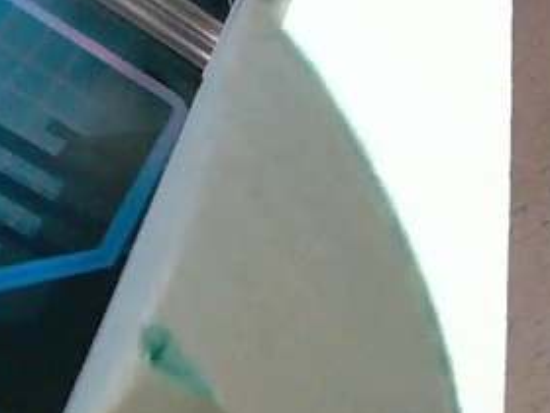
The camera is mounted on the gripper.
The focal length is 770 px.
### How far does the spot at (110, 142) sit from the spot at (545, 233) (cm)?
47.0 centimeters

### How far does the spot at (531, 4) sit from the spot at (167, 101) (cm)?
38.5 centimeters

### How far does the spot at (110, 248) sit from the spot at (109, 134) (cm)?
12.5 centimeters

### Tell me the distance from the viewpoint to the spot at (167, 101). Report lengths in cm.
79.9 centimeters

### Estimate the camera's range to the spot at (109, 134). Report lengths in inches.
29.2 inches

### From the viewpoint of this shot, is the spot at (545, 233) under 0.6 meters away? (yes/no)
Yes

